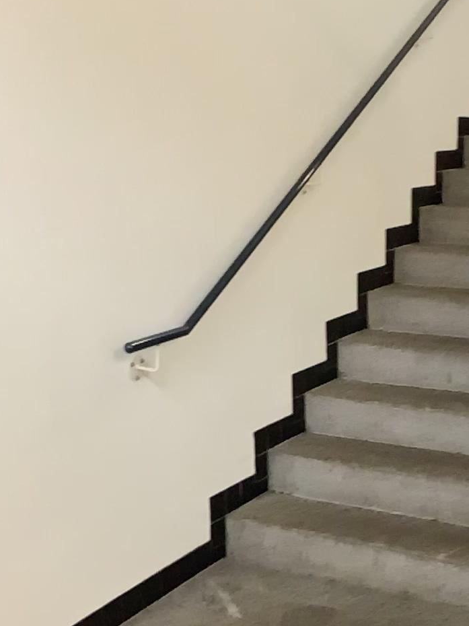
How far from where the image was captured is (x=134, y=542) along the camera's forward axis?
3.44 meters

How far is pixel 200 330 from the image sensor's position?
3.63m

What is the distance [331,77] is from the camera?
14.3ft

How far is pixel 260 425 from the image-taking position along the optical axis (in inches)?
162

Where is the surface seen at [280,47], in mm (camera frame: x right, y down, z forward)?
(172, -956, 3975)

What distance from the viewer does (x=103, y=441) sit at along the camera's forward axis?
3.25 metres

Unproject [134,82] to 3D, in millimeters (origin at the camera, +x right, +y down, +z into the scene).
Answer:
(-287, -668, 3240)

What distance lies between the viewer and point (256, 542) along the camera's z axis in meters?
3.74

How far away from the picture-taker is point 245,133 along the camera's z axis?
3.80 metres

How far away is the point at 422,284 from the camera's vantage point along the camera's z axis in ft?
15.4

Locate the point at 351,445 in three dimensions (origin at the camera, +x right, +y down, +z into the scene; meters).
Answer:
(0.44, 0.50, 4.03)

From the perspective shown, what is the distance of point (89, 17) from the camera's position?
10.0 feet

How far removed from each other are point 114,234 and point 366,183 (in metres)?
1.83
